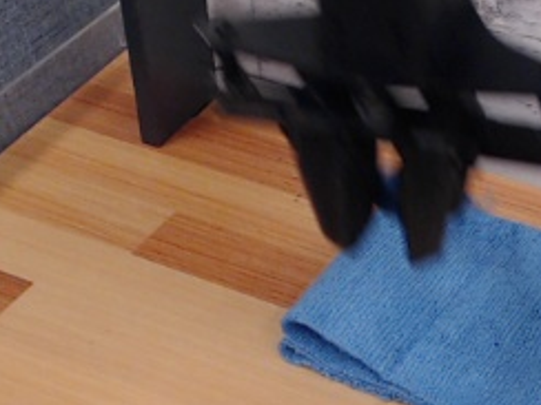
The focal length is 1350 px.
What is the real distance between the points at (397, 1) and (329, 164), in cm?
5.9
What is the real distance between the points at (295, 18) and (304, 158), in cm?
3.8
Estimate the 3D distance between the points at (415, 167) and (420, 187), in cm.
0.7
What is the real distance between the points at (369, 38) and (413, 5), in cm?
1.7
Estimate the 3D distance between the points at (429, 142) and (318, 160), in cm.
3.5
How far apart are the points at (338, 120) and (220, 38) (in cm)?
3.9
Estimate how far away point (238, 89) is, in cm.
38.3
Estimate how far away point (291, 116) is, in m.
0.371
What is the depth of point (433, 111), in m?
0.365
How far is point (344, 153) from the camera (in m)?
0.379
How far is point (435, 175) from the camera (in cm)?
36.9
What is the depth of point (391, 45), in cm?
34.5
